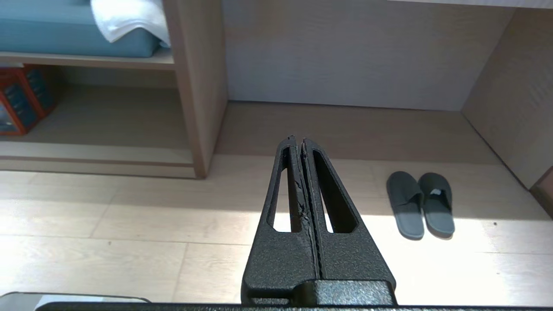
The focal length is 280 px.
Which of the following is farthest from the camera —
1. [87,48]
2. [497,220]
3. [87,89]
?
[87,89]

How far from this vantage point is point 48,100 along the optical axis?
1.107 meters

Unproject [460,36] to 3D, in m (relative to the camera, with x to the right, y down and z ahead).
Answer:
(0.756, -0.497, 1.158)

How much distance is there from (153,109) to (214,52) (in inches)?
14.67

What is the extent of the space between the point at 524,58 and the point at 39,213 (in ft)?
5.793

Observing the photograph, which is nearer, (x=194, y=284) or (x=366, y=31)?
(x=194, y=284)

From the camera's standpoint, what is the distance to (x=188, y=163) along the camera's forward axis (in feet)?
3.115

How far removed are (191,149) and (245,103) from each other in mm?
523

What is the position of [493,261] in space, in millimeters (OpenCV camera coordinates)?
(626, 311, 810)

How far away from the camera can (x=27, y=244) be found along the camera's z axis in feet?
2.565

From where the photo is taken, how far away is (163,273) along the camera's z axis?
74.3 centimetres

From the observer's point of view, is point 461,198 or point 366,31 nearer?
point 461,198

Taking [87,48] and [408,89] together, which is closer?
[87,48]

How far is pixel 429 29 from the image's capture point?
1.140 m

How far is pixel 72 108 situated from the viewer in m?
1.140

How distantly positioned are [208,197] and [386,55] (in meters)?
0.949

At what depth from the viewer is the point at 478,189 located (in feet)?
3.335

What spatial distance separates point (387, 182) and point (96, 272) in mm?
949

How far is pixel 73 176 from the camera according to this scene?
976 mm

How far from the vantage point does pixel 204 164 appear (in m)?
0.954

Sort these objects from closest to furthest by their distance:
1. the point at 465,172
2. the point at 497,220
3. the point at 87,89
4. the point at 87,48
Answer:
1. the point at 87,48
2. the point at 497,220
3. the point at 465,172
4. the point at 87,89

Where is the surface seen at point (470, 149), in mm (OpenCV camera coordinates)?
(810, -25, 1174)

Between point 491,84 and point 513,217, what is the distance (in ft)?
1.942
